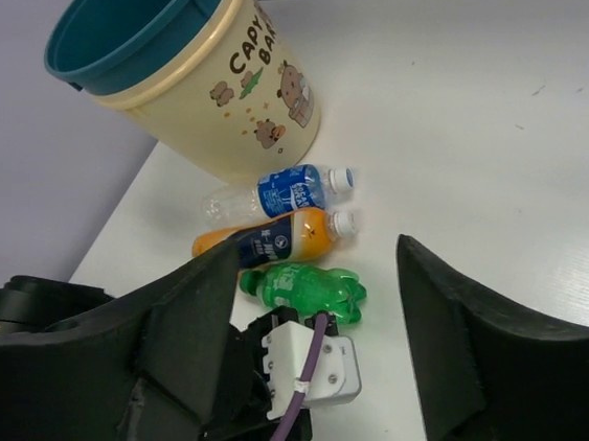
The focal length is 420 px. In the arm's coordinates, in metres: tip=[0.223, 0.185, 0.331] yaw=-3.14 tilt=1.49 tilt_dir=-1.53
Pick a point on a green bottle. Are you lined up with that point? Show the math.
Green bottle: pixel (307, 288)
Where the gripper would land if it went straight down: (477, 384)
Error right in the picture ~ -0.147 m
Error up in the picture ~ 0.097 m
Picture right, in the arm's axes = (cos(yaw), sin(yaw)) = (cos(-3.14), sin(-3.14)) = (-1.000, -0.002)
Picture up, in the arm's axes = (-sin(yaw), cos(yaw)) = (0.002, -1.000)
Move = error right * picture right + error up * picture up = -0.147 * (-1.000, -0.002) + 0.097 * (0.002, -1.000) = (0.147, -0.097) m
Goal = tip + move = (0.223, 0.185) + (0.147, -0.097) = (0.370, 0.088) m
Distance to move = sqrt(0.147**2 + (-0.097)**2) = 0.176 m
Lined up (within 0.02 m)? 0.176 >= 0.02, so no
